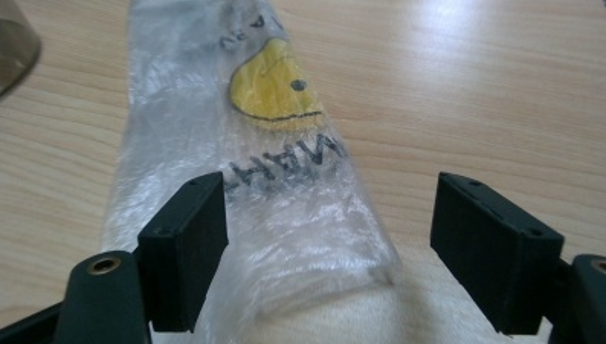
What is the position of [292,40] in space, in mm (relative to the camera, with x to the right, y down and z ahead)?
(-7, -85, 216)

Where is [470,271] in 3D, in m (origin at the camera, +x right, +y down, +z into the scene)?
(0.041, 0.024, 0.081)

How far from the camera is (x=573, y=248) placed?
12.3 cm

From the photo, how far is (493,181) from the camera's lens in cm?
14.3

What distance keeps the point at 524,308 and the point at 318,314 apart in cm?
6.3

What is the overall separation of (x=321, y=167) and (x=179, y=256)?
0.089 m

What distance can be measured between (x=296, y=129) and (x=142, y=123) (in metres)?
0.081

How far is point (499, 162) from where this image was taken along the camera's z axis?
0.487ft

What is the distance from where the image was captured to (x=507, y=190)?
0.458 ft

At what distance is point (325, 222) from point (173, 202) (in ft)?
0.216

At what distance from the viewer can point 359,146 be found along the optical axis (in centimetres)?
15.9

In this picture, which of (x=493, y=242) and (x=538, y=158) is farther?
(x=538, y=158)

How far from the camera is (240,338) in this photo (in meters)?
0.108

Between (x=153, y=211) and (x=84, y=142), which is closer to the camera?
(x=153, y=211)

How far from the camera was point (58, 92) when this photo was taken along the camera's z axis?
0.637 feet

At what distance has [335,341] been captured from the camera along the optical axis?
0.351 ft

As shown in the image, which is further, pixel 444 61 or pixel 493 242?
pixel 444 61

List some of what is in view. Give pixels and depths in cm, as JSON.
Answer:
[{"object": "bag", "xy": [260, 168], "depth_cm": 14.3}]
